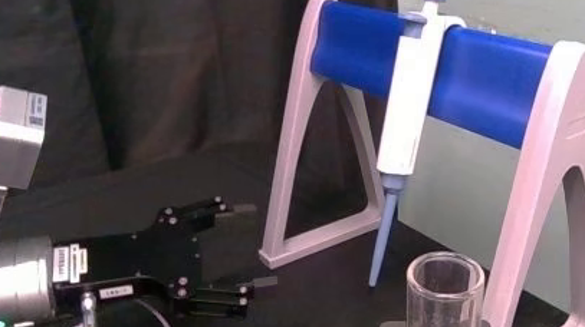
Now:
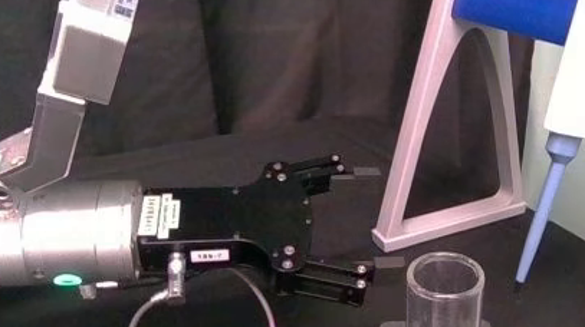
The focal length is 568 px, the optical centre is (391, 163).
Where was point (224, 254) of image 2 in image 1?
[129, 289]
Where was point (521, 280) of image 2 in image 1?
[372, 284]
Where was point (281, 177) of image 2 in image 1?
[172, 220]
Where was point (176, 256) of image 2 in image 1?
[87, 295]
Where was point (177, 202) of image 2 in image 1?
[84, 251]
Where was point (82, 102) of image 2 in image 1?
[4, 188]
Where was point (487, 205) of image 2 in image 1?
[357, 220]
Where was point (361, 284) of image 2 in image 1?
[243, 302]
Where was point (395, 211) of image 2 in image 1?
[277, 233]
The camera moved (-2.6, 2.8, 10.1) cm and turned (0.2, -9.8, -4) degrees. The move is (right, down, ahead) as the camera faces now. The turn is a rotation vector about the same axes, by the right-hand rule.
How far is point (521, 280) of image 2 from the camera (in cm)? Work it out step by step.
In image 1: (372, 284)
Lens distortion: small
With the camera's turn undone = (372, 284) rotated by (-0.2, 9.8, 4) degrees = (461, 289)
Shift in x = 461 − 521 = -60 px
Pixels from centre = 461 − 391 = 70 px
Depth = (focal length × move right − pixels from centre × move ahead) / shift = (568 × (-2.6) − 70 × 10.1) / (-60) = (-1476.8 − 707) / (-60) = -2183.8 / (-60) = 36.4 cm
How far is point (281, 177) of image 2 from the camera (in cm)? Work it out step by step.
In image 1: (172, 220)
Lens distortion: small
With the camera's turn undone = (172, 220) rotated by (-0.2, 9.8, 4) degrees = (274, 208)
Shift in y = 208 − 177 = 31 px
Pixels from centre = 208 − 163 = 45 px
Depth = (focal length × move down − pixels from centre × move ahead) / shift = (568 × 2.8 − 45 × 10.1) / 31 = (1590.4 − 454.5) / 31 = 1135.9 / 31 = 36.6 cm
